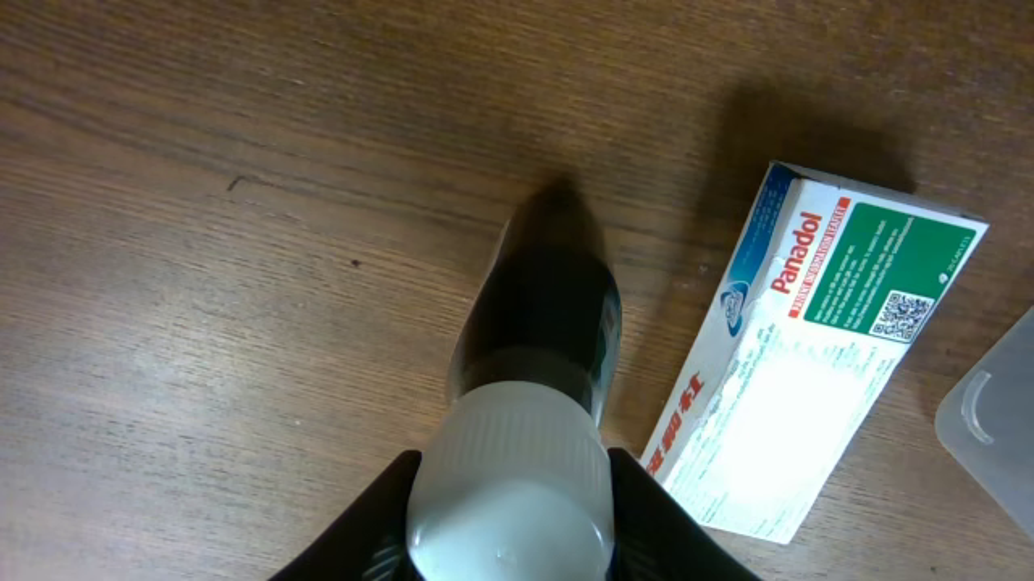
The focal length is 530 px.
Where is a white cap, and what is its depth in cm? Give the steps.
Pixel: (511, 502)
Edges: (416, 480), (609, 480)
Apparent size = 609 - 416 = 193 px
True size: about 2.8 cm
Distance from the camera = focal length * true size / apparent size = 530 * 2.8 / 193 = 7.7 cm
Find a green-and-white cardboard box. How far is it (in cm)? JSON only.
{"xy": [852, 252], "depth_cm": 13.5}
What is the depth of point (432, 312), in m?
0.183
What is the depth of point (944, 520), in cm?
20.5
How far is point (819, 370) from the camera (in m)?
0.149
